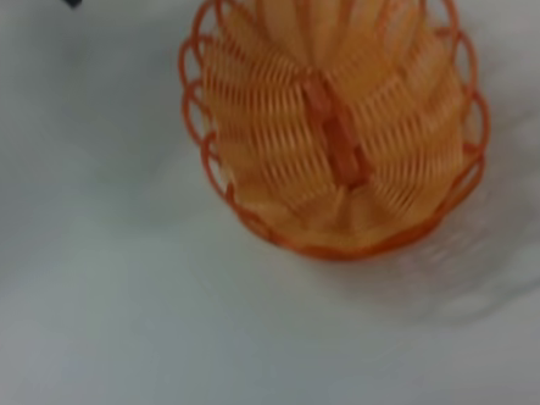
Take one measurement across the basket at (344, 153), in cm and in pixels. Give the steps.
True size ≈ 14.7 cm
Edges: (196, 143), (475, 55)
Apparent size = √((475 - 196)² + (143 - 55)²) = 293 px
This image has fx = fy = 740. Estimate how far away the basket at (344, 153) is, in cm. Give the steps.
Depth = focal length · true size / apparent size = 740 · 14.7 / 293 = 37.1 cm
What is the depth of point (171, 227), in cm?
38.3
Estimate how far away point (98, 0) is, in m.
0.48
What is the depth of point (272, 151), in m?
0.36
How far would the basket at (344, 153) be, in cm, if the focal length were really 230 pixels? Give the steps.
Depth = focal length · true size / apparent size = 230 · 14.7 / 293 = 11.5 cm
